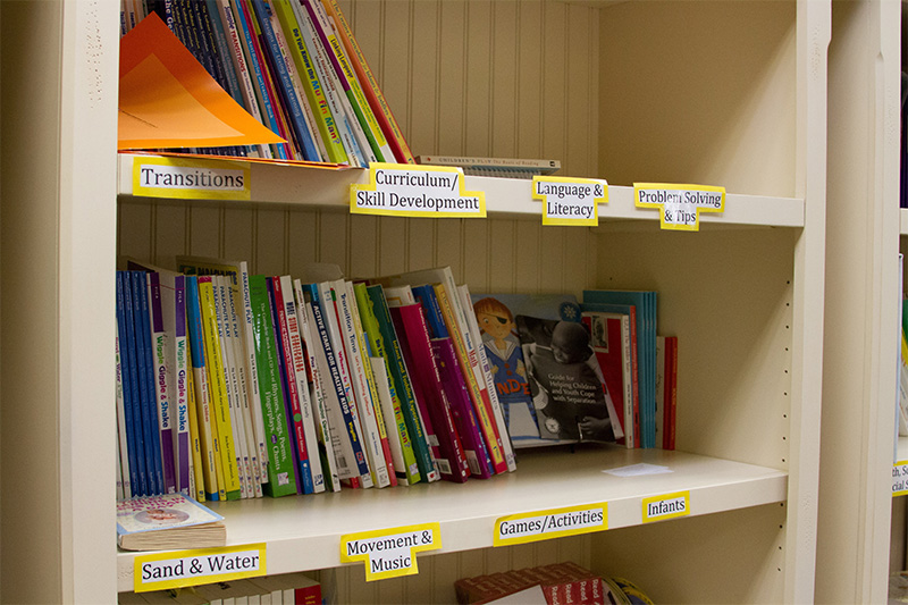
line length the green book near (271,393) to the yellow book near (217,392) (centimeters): 7
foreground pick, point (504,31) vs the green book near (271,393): green book near (271,393)
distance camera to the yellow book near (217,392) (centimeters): 167
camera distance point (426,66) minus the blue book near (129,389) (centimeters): 44
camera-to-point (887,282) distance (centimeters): 191
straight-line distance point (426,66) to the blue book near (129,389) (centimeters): 73
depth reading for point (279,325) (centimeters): 171
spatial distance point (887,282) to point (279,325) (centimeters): 86
